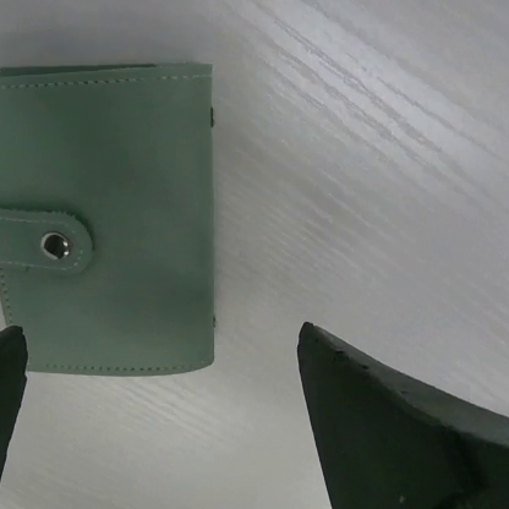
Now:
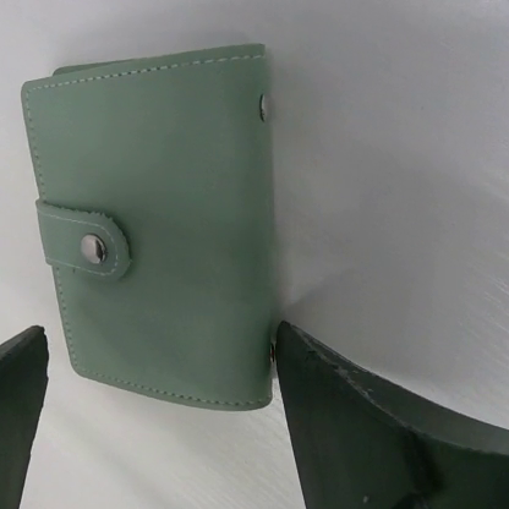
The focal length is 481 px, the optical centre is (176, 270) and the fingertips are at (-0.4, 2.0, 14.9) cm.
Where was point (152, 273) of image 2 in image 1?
[113, 265]
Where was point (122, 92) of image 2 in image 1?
[78, 99]
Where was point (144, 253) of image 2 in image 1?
[105, 248]
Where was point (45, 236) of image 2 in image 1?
out of view
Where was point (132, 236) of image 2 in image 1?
[95, 232]
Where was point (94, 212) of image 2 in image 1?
[55, 211]
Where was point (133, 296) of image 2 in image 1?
[94, 288]
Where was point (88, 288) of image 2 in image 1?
[42, 284]
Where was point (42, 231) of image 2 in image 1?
out of view
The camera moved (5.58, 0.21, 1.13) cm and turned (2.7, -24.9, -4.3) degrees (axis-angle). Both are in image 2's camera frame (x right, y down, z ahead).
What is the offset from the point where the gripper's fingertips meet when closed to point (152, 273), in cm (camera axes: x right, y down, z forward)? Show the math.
Match in image 1: (113, 265)
Lens distortion: small
With the camera's turn undone = (113, 265) rotated by (-2.7, 24.9, 4.3) degrees = (327, 292)
Shift in x = 327 - 152 = 175 px
Pixels from centre = 327 - 176 = 151 px
Depth = (focal length * move right - pixels from centre * move ahead) / shift = (481 * 5.58 - 151 * 1.13) / 175 = (2683.98 - 170.63) / 175 = 2513.35 / 175 = 14.4 cm
Right of the camera = (x - centre x) * depth / focal length = (152 - 176) * 14.4 / 481 = -0.7 cm
Down from the camera = (y - centre y) * depth / focal length = (273 - 270) * 14.4 / 481 = 0.1 cm
Offset = (right, down, depth) - fingertips = (-0.7, 0.1, 14.4) - (-0.4, 2.0, 14.9) = (-0.3, -1.9, -0.5) cm
If I closed now, would that point be between the fingertips? maybe
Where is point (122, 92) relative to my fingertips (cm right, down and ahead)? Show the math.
Match in image 1: (78, 99)
Lens distortion: small
With the camera's turn undone = (78, 99) rotated by (-2.7, 24.9, 4.3) degrees = (303, 124)
Shift in x = 303 - 122 = 181 px
Pixels from centre = 303 - 176 = 127 px
Depth = (focal length * move right - pixels from centre * move ahead) / shift = (481 * 5.58 - 127 * 1.13) / 181 = (2683.98 - 143.51) / 181 = 2540.47 / 181 = 14.0 cm
Right of the camera = (x - centre x) * depth / focal length = (122 - 176) * 14.0 / 481 = -1.6 cm
Down from the camera = (y - centre y) * depth / focal length = (92 - 270) * 14.0 / 481 = -5.2 cm
Offset = (right, down, depth) - fingertips = (-1.6, -5.2, 14.0) - (-0.4, 2.0, 14.9) = (-1.2, -7.2, -0.9) cm
If I closed now, would that point be between the fingertips? no
